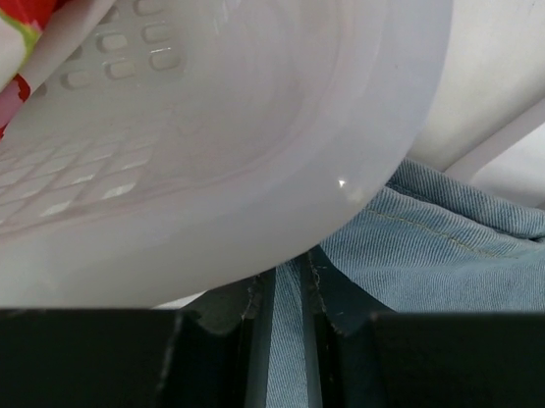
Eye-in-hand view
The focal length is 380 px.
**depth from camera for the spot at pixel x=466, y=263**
16.4 cm

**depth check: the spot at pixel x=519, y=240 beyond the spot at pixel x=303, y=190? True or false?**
true

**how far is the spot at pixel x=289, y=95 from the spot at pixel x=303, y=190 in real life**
7.7 cm

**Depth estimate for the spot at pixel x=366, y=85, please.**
7.9 cm

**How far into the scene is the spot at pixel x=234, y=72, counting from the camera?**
15.1 cm

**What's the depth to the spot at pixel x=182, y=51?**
15.1 cm

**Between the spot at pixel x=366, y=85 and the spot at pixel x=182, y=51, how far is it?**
9.7 cm

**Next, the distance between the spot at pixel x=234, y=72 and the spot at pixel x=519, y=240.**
14.1 cm

